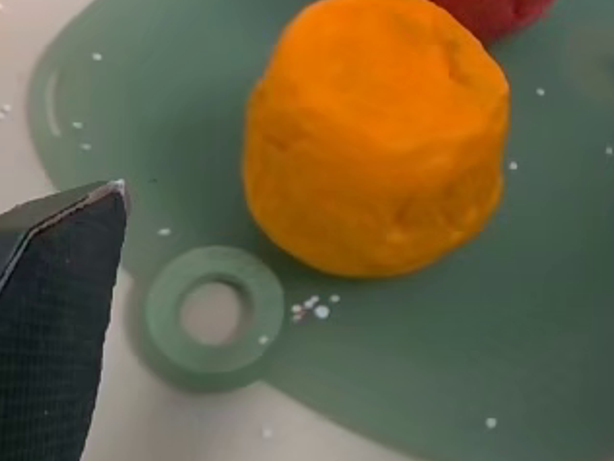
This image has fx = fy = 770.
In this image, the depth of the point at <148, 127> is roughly 22.3 cm.
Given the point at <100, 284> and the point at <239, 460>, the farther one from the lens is the point at <239, 460>.
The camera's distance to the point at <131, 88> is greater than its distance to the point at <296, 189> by 5.9 cm.
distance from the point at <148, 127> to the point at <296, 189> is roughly 7.1 cm
